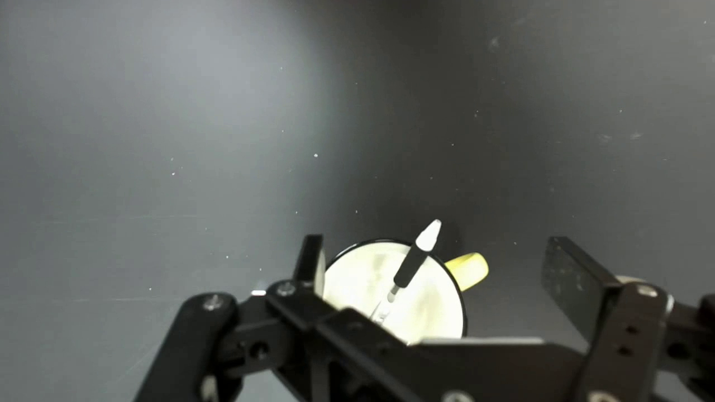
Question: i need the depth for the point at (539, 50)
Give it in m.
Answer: About 0.373 m.

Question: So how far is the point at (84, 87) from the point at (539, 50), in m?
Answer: About 0.407 m.

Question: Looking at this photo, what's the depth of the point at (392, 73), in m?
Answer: About 0.366 m.

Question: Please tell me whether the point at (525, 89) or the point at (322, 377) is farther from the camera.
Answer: The point at (525, 89).

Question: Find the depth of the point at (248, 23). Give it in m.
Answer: About 0.372 m.

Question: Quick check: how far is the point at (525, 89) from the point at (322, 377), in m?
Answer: About 0.343 m.

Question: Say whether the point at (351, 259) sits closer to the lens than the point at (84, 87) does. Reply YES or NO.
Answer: YES.

